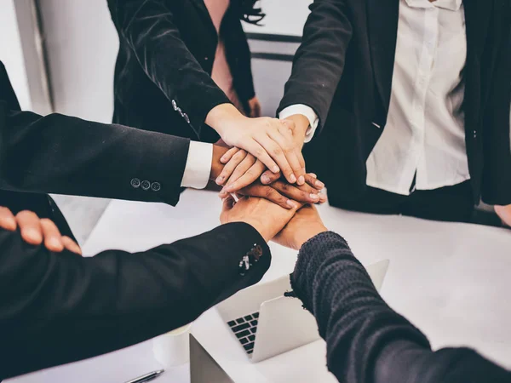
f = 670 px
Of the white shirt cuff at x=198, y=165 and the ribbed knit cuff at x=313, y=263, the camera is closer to the ribbed knit cuff.
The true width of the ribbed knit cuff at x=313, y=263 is 4.3 inches.
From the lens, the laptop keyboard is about 43.0 inches away.
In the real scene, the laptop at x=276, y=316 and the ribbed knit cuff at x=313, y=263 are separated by 4.0 inches, point to point.
